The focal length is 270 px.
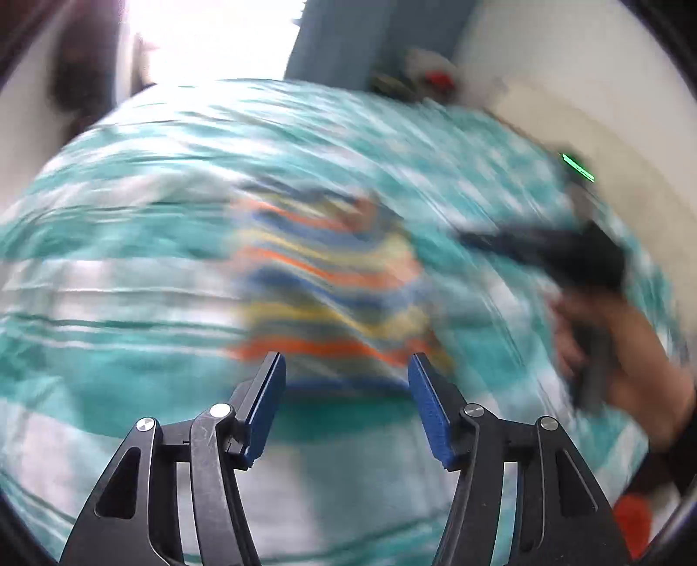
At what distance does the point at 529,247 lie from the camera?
0.184m

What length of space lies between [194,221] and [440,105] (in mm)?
1540

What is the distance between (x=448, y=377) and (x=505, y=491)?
0.132m

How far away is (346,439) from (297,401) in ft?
0.151

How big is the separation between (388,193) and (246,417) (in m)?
0.440

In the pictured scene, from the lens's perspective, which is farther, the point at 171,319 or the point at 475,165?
the point at 475,165

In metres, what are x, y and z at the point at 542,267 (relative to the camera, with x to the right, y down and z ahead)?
(0.166, -0.019, 0.183)

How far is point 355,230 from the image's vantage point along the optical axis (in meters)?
0.325

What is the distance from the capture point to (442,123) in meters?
1.120

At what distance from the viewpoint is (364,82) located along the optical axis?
163.9 cm

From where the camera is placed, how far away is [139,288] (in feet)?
0.663

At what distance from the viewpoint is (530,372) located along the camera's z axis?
26.2 centimetres

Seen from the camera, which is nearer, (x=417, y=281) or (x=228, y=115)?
(x=417, y=281)

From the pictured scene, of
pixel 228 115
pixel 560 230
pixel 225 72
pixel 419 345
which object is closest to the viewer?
pixel 560 230

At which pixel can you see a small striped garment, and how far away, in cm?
[331, 287], 24.7 cm

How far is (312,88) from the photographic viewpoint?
3.493 ft

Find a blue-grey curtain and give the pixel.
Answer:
(343,39)

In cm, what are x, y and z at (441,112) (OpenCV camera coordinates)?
(52.4, -96.9, 117.7)

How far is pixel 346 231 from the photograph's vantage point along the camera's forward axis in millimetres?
317
